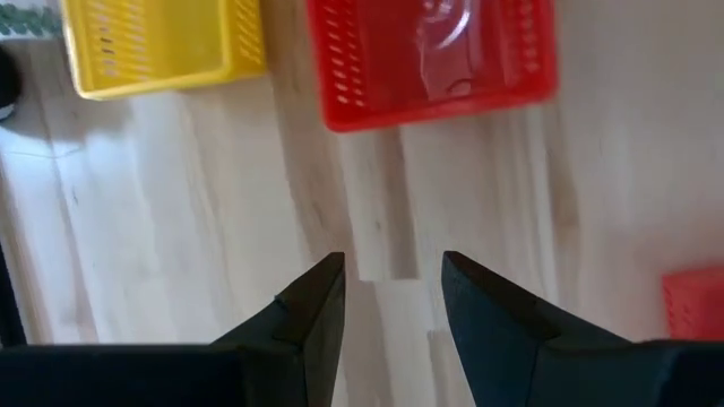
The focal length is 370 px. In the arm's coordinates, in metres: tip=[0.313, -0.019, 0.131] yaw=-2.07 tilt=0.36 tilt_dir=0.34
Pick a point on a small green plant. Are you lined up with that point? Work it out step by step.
Small green plant: pixel (36, 22)
Where the gripper would land: (438, 211)
Gap right in the image ≈ -0.319 m
Gap up in the image ≈ 0.148 m
Image right, in the arm's axes = (cos(yaw), sin(yaw)) = (cos(-2.07), sin(-2.07)) = (-0.479, -0.878)
Image up, in the arm's axes = (-sin(yaw), cos(yaw)) = (0.878, -0.479)
Move = gap right · image right + gap up · image up = -0.319 · (-0.479, -0.878) + 0.148 · (0.878, -0.479) = (0.283, 0.209) m
New position = tip + move = (0.313, -0.019) + (0.283, 0.209) = (0.596, 0.190) m
Length of the move = √(0.283² + 0.209²) = 0.352 m
Lined up (within 0.02 m)? 0.352 ≥ 0.02, so no
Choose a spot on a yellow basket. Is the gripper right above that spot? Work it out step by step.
Yellow basket: pixel (149, 45)
Where the gripper would land: (438, 211)
Gap right in the image ≈ -0.215 m
Gap up in the image ≈ 0.123 m
Image right, in the arm's axes = (cos(yaw), sin(yaw)) = (cos(-2.07), sin(-2.07)) = (-0.479, -0.878)
Image up, in the arm's axes = (-sin(yaw), cos(yaw)) = (0.878, -0.479)
Move = gap right · image right + gap up · image up = -0.215 · (-0.479, -0.878) + 0.123 · (0.878, -0.479) = (0.211, 0.130) m
New position = tip + move = (0.313, -0.019) + (0.211, 0.130) = (0.524, 0.111) m
Length of the move = √(0.211² + 0.130²) = 0.248 m
Lined up (within 0.02 m)? 0.248 ≥ 0.02, so no
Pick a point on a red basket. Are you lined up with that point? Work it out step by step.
Red basket: pixel (423, 60)
Where the gripper would land: (438, 211)
Gap right in the image ≈ -0.010 m
Gap up in the image ≈ 0.099 m
Image right, in the arm's axes = (cos(yaw), sin(yaw)) = (cos(-2.07), sin(-2.07)) = (-0.479, -0.878)
Image up, in the arm's axes = (-sin(yaw), cos(yaw)) = (0.878, -0.479)
Move = gap right · image right + gap up · image up = -0.010 · (-0.479, -0.878) + 0.099 · (0.878, -0.479) = (0.092, -0.039) m
New position = tip + move = (0.313, -0.019) + (0.092, -0.039) = (0.405, -0.058) m
Length of the move = √(0.092² + (-0.039)²) = 0.100 m
Lined up (within 0.02 m)? 0.100 ≥ 0.02, so no
